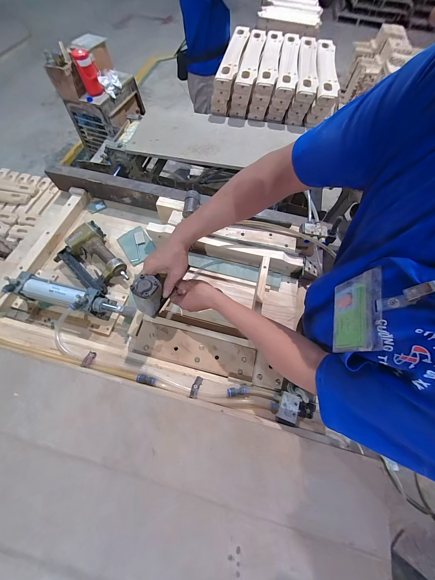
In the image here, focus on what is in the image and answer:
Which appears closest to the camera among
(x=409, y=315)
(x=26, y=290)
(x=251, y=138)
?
(x=409, y=315)

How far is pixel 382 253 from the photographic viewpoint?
242 mm

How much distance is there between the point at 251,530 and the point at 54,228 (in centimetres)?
86.8

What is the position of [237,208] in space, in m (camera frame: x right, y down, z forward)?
(0.038, -0.158, 0.398)

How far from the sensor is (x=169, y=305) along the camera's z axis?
0.588m

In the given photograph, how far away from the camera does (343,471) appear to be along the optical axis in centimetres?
32.2

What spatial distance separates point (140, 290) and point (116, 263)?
270 millimetres

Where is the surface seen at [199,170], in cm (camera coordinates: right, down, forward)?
(-9.0, -58.1, 100.3)

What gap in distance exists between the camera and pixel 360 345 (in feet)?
0.792

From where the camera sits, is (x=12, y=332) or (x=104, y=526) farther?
(x=12, y=332)

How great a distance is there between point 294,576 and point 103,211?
0.966 m

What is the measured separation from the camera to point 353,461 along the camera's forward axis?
12.90 inches

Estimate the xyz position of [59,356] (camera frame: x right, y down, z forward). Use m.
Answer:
(-0.340, 0.143, 0.441)

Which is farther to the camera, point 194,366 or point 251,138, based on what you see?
point 251,138

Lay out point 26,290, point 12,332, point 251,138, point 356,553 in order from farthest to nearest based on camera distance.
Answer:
point 251,138
point 26,290
point 12,332
point 356,553

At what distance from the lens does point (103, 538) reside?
0.290m

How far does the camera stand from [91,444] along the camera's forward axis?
336 millimetres

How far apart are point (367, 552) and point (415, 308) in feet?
1.208

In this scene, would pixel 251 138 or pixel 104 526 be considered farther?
pixel 251 138

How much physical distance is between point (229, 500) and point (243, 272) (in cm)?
49.5

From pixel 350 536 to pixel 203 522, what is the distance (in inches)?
8.45

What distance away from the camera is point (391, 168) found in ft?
0.800

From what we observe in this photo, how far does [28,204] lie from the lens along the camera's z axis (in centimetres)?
120.2
